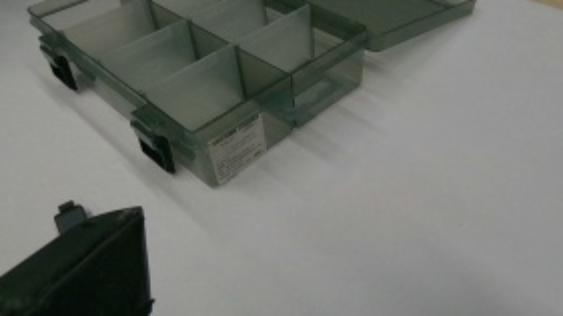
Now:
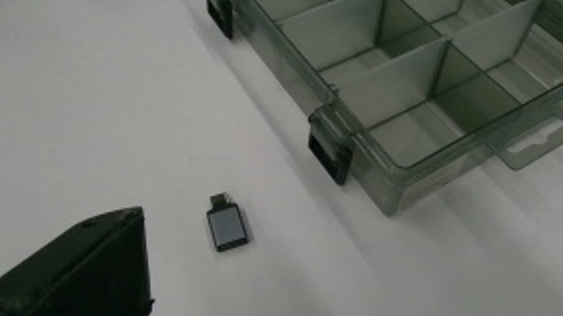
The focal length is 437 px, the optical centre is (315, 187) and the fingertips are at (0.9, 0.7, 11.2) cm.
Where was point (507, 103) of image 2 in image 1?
[280, 75]
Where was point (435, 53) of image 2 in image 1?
[230, 58]
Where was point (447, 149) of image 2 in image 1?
[231, 112]
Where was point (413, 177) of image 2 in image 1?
[210, 140]
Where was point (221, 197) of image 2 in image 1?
[69, 204]
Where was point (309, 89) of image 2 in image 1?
[126, 101]
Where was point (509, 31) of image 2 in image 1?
[296, 36]
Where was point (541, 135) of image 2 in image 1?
[316, 95]
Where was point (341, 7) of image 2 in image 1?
[153, 41]
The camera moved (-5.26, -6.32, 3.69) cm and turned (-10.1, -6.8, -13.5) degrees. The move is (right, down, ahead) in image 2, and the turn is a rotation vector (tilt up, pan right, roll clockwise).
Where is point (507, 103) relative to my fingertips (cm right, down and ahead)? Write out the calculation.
Match in image 1: (280, 75)
Lens distortion: small
Without the rotation = (280, 75) rotated by (10.1, 6.8, 13.5) degrees = (369, -11)
Disparity in x = 369 - 507 = -138 px
Pixels from centre = 369 - 315 = 54 px
Depth = (focal length * move right - pixels from centre * move ahead) / disparity = (437 * (-5.26) - 54 * 3.69) / (-138) = (-2298.62 - 199.26) / (-138) = -2497.88 / (-138) = 18.1 cm
Right of the camera = (x - centre x) * depth / focal length = (507 - 315) * 18.1 / 437 = 8.0 cm
Down from the camera = (y - centre y) * depth / focal length = (103 - 187) * 18.1 / 437 = -3.5 cm
Offset = (right, down, depth) - fingertips = (8.0, -3.5, 18.1) - (0.9, 0.7, 11.2) = (7.1, -4.2, 6.9) cm
Between the fingers? no
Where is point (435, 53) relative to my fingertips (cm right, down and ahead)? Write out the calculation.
Match in image 1: (230, 58)
Lens distortion: small
Without the rotation = (230, 58) rotated by (10.1, 6.8, 13.5) degrees = (322, -40)
Disparity in x = 322 - 435 = -113 px
Pixels from centre = 322 - 315 = 7 px
Depth = (focal length * move right - pixels from centre * move ahead) / disparity = (437 * (-5.26) - 7 * 3.69) / (-113) = (-2298.62 - 25.83) / (-113) = -2324.45 / (-113) = 20.6 cm
Right of the camera = (x - centre x) * depth / focal length = (435 - 315) * 20.6 / 437 = 5.7 cm
Down from the camera = (y - centre y) * depth / focal length = (53 - 187) * 20.6 / 437 = -6.3 cm
Offset = (right, down, depth) - fingertips = (5.7, -6.3, 20.6) - (0.9, 0.7, 11.2) = (4.8, -7.0, 9.4) cm
Between the fingers? no
